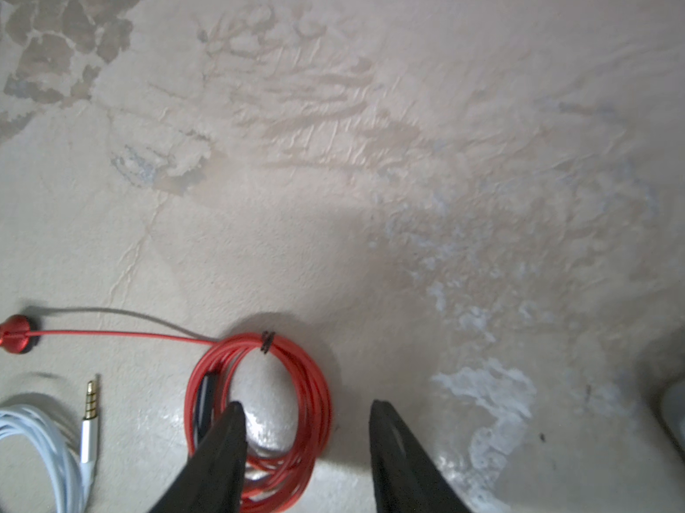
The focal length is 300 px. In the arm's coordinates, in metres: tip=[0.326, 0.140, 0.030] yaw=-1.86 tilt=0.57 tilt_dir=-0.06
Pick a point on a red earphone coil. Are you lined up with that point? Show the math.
Red earphone coil: pixel (285, 351)
Going straight down, the gripper lands at: (316, 404)
Gap right in the image ≈ -0.012 m
Gap up in the image ≈ 0.018 m
Image right, in the arm's axes = (cos(yaw), sin(yaw)) = (cos(-1.86), sin(-1.86)) = (-0.285, -0.958)
Image up, in the arm's axes = (-sin(yaw), cos(yaw)) = (0.958, -0.285)
Move = gap right * image right + gap up * image up = -0.012 * (-0.285, -0.958) + 0.018 * (0.958, -0.285) = (0.021, 0.006) m
Target = tip + move = (0.326, 0.140) + (0.021, 0.006) = (0.347, 0.146) m
Distance to move = sqrt(0.021^2 + 0.006^2) = 0.022 m
Lined up (within 0.02 m)? 0.022 >= 0.02, so no
